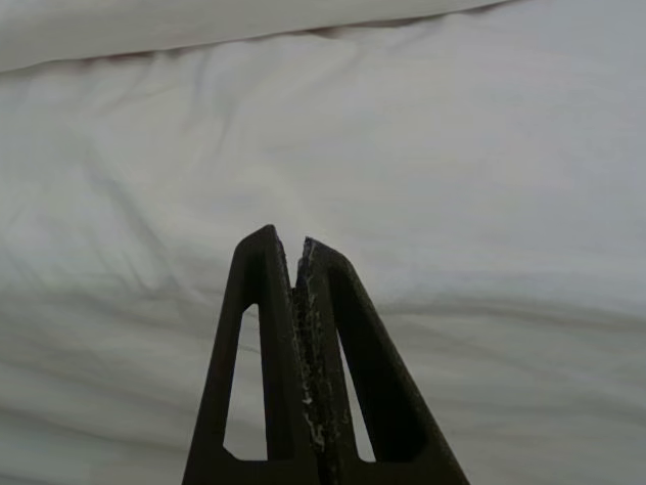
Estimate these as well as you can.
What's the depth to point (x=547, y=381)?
Depth: 0.346 metres.
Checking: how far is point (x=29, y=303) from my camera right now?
0.297 metres or so.
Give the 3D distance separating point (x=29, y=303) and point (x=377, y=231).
0.168 metres or so.
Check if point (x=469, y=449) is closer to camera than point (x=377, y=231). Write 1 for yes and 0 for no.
0
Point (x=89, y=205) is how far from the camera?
Close to 0.299 metres.
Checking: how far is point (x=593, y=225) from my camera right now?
It's 0.328 metres away.
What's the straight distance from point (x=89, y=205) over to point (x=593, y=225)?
Looks like 0.237 metres.
